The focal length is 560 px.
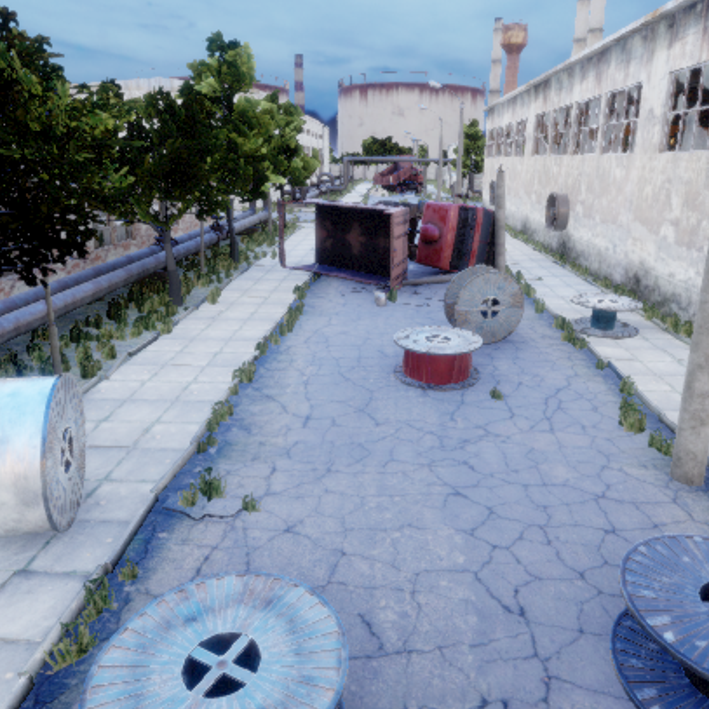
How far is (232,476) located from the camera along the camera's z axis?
931cm

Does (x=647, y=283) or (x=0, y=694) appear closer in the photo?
(x=0, y=694)

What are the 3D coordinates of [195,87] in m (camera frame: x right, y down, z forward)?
(-6.50, -11.08, 22.43)

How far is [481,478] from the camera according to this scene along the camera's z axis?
9.16 meters

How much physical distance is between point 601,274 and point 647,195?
16.1 feet

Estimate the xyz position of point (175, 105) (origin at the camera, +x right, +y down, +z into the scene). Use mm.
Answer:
(-5475, -7715, 16785)

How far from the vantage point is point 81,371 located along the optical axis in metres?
13.0

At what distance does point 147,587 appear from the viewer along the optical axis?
23.2 feet

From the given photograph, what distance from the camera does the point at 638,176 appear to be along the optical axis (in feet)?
64.6

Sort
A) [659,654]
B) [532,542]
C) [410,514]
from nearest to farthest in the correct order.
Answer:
[659,654] → [532,542] → [410,514]

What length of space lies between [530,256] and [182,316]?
63.9 ft

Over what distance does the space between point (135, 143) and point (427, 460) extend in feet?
23.2

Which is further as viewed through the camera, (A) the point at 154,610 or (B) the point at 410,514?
(B) the point at 410,514

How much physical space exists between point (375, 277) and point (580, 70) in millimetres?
15002

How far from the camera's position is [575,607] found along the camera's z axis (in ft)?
21.7

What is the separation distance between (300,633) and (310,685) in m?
0.52

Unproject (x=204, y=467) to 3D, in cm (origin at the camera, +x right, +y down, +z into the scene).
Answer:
(-239, 178, 947)

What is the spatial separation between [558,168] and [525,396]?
21.9 m

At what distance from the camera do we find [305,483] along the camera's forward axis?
910 cm

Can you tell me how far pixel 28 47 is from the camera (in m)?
7.68

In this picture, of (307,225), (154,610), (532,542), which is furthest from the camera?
(307,225)

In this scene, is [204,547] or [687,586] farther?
[204,547]

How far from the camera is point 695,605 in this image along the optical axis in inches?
214
